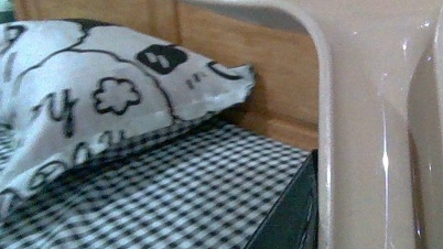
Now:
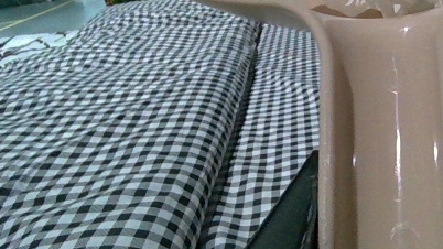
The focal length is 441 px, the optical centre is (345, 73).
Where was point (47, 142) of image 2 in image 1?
out of view
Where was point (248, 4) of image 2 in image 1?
moved
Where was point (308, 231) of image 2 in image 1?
on the gripper
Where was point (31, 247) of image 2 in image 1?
out of view
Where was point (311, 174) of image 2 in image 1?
on the gripper
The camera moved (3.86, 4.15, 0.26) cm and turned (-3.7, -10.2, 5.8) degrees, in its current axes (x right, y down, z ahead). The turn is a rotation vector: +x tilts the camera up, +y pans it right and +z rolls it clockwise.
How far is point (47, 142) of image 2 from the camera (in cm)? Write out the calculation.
In image 1: out of view, so can't triangulate
Depth by eye ≈ 54.3 cm
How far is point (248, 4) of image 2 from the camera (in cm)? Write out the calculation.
In image 1: it moved, so can't triangulate
Depth by eye ≈ 10.2 cm
